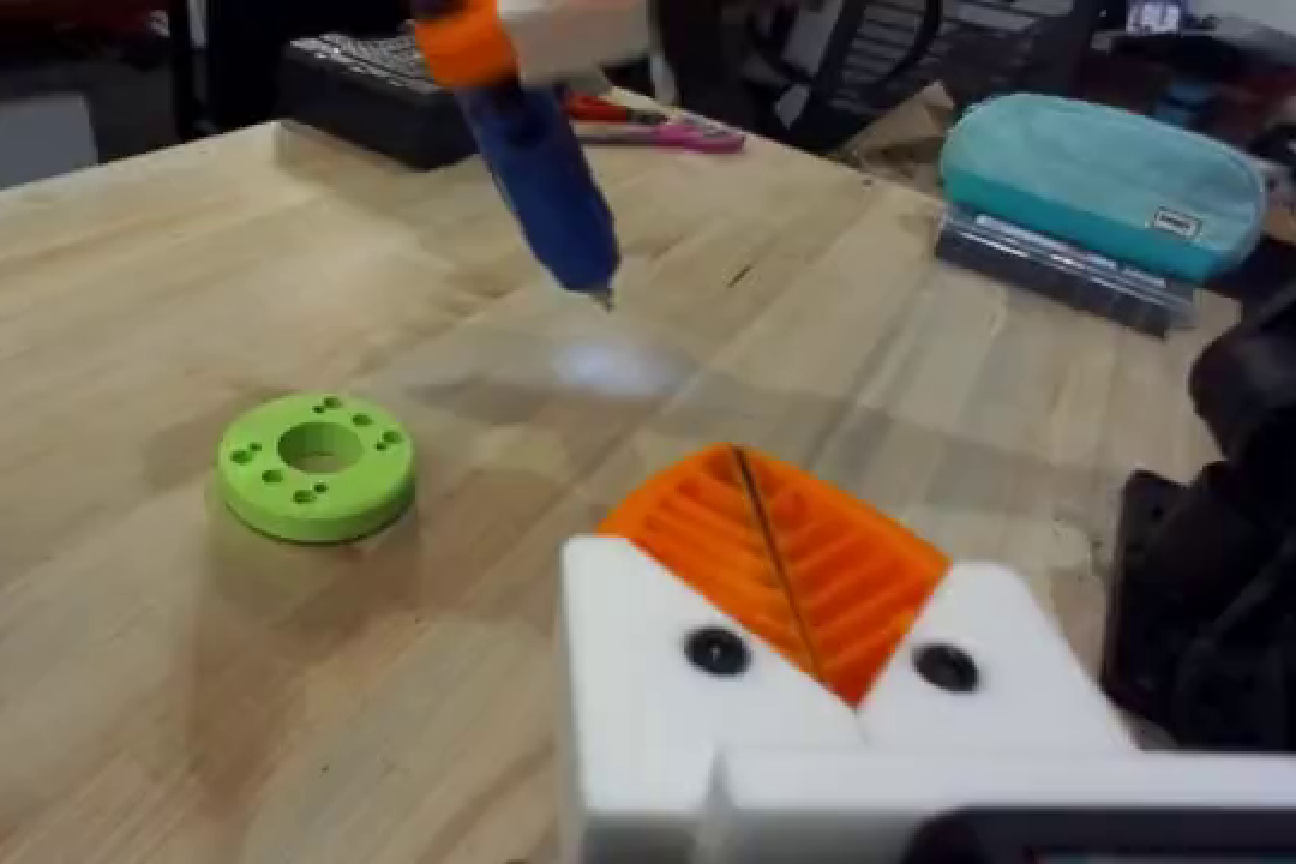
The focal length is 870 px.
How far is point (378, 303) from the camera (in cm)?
54.9
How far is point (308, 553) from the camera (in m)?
0.376
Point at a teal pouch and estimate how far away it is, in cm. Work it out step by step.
Position in the image: (1102, 178)
Opposite edges: (1083, 246), (1127, 114)
Span in the image = √((1127 - 1083)² + (246 - 114)²) = 139 px
Physical span ≈ 11.2 cm
Depth = focal length × physical span / span in the image = 870 × 11.2 / 139 = 70.1 cm
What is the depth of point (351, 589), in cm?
36.4
